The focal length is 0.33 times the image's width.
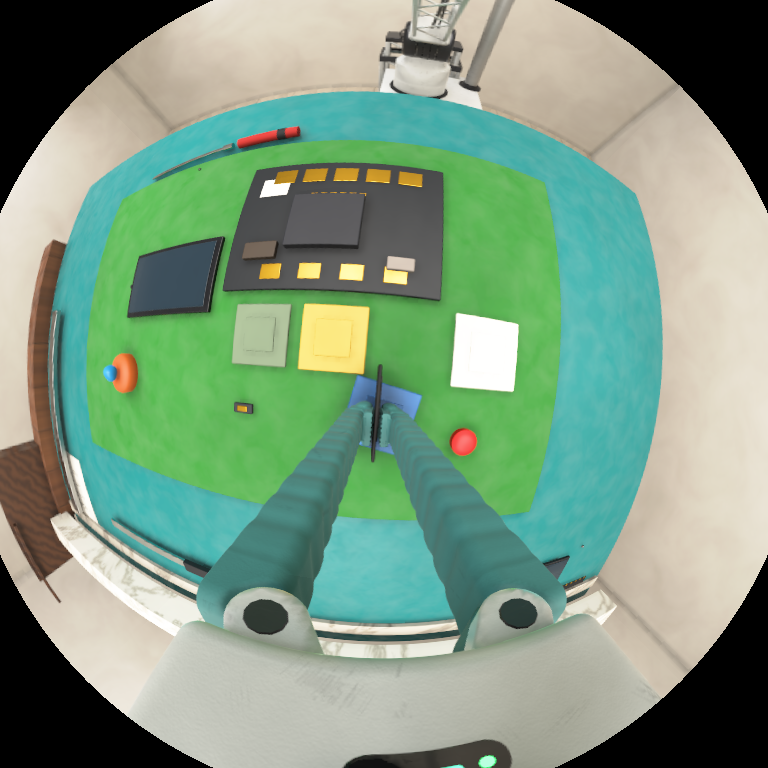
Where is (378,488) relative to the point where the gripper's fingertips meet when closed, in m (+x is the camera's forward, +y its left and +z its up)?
(0.028, -0.002, -0.097)

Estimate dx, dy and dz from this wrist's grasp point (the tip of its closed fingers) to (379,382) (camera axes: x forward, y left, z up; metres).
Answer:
(-0.031, -0.005, 0.048)

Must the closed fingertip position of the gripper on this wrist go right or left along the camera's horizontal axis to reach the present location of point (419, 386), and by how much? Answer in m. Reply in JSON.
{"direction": "right", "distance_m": 0.055}

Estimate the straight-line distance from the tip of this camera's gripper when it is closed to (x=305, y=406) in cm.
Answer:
9.4

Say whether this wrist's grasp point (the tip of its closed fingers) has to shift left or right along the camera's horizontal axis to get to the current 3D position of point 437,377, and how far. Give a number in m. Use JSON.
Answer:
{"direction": "right", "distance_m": 0.078}

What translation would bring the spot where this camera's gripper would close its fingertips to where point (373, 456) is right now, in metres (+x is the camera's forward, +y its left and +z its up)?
(-0.026, 0.002, -0.034)

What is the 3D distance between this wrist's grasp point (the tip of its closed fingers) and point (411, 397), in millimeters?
55

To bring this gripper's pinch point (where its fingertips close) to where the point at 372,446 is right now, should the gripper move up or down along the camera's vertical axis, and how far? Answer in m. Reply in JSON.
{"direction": "down", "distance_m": 0.023}

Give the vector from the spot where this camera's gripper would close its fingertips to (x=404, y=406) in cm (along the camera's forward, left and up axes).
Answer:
(1.5, -3.5, 1.8)

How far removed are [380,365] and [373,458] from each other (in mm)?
103

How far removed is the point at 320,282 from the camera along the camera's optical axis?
0.293 m

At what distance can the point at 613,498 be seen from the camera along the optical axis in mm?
369

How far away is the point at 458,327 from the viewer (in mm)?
309

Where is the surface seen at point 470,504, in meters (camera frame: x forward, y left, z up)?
(0.094, -0.036, -0.051)

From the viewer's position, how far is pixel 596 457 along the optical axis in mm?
353

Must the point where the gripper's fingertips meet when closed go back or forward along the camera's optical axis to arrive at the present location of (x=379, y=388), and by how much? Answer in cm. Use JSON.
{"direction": "back", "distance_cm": 3.1}

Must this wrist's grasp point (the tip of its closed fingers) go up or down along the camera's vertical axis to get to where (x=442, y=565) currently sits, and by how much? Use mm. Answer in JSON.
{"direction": "down", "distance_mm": 25}

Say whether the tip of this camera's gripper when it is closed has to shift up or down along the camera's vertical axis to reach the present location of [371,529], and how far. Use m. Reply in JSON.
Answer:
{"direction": "down", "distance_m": 0.175}
